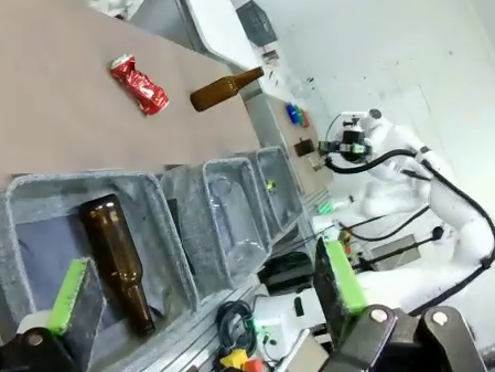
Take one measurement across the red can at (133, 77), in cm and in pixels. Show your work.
Physical span ≈ 12.6 cm
Edges: (118, 58), (160, 110)
Apparent span = √((160 - 118)² + (110 - 58)²) = 67 px
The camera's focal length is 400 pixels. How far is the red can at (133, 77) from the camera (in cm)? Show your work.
Depth = focal length · physical span / apparent span = 400 · 12.6 / 67 = 75.2 cm
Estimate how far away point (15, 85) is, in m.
0.505
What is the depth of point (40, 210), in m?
0.458
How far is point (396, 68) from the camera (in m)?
3.340
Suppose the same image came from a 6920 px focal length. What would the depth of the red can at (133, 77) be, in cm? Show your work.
Depth = focal length · physical span / apparent span = 6920 · 12.6 / 67 = 1301.4 cm
